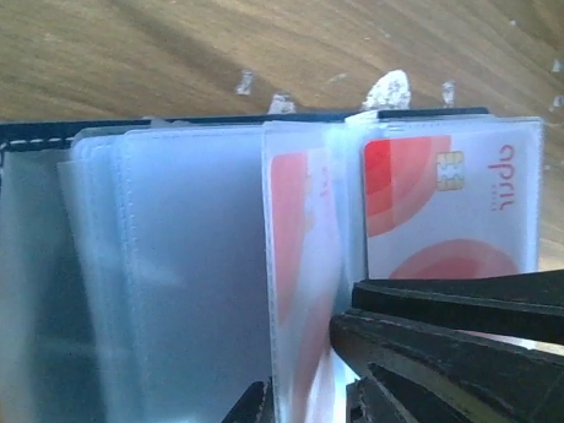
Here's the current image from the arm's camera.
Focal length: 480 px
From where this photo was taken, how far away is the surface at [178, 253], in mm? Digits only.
102
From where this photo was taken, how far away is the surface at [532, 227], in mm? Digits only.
152
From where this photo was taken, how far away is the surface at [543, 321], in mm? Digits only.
101
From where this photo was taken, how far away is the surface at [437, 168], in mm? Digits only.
139
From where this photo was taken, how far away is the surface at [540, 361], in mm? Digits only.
88
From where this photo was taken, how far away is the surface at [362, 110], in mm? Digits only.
141
